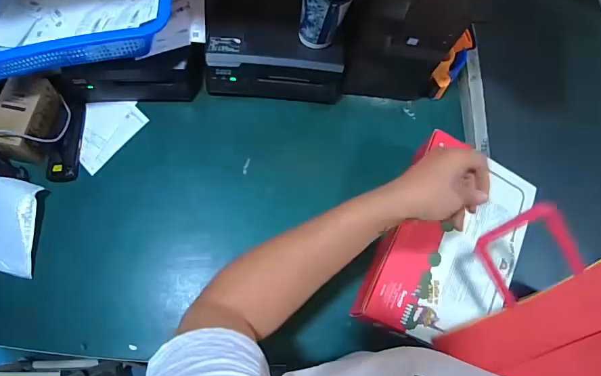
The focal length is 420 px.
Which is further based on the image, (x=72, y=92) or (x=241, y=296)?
(x=72, y=92)

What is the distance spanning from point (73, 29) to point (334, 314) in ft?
2.160

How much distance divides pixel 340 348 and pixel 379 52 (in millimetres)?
502

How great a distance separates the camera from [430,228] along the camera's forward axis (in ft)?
2.110

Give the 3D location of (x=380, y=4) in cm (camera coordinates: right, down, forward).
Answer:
(11.4, -27.7, 57.7)

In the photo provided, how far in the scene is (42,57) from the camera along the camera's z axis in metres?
0.599

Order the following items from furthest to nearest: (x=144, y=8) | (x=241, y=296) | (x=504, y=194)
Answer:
1. (x=504, y=194)
2. (x=144, y=8)
3. (x=241, y=296)

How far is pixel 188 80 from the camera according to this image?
0.723 meters

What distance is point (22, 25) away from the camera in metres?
0.600

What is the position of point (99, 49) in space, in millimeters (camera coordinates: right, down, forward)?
(-330, -234, 607)

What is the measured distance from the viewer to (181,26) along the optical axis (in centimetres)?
70.4

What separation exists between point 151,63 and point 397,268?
21.44 inches

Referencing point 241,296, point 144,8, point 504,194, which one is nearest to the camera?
point 241,296

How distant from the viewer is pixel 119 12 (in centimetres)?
60.1

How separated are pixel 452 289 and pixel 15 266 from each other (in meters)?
0.779

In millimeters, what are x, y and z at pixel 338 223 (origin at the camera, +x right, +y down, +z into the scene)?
(37, 34, 401)

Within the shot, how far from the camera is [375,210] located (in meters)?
0.399

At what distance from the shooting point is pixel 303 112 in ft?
2.658

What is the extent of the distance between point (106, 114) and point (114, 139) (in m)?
0.066

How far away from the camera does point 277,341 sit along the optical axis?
672 millimetres

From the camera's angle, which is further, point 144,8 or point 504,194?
point 504,194

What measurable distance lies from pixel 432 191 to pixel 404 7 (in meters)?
0.325

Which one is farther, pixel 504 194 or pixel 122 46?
pixel 504 194
